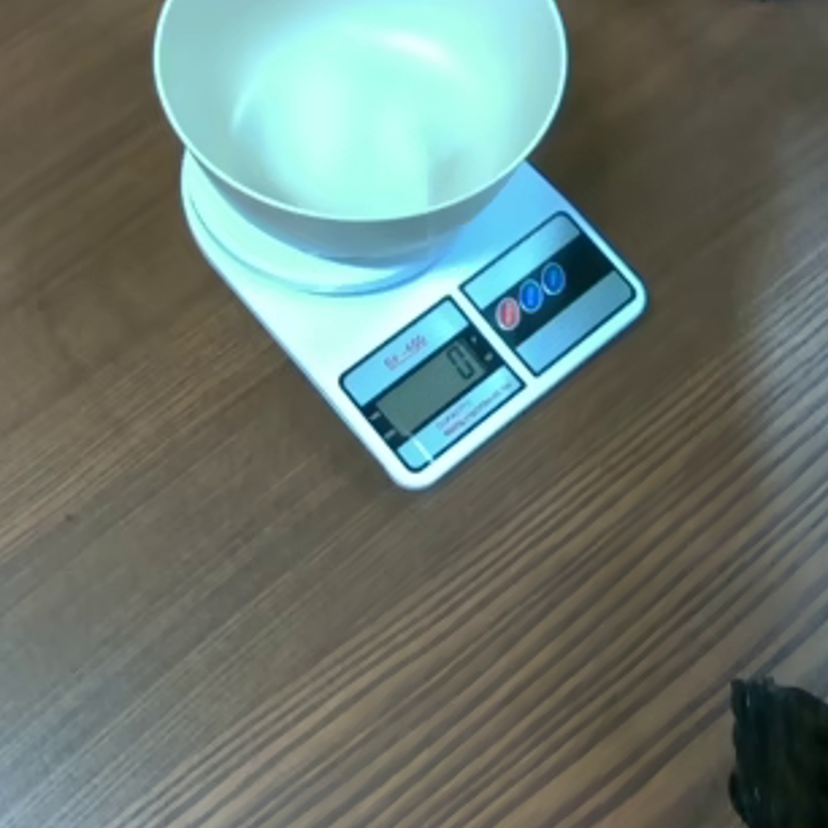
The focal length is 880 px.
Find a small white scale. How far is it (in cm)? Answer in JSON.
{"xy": [439, 342], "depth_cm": 39.7}
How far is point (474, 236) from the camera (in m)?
0.411
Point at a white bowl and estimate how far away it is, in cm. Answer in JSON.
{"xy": [361, 58], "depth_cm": 42.3}
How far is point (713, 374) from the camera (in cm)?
41.5
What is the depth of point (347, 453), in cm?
40.3
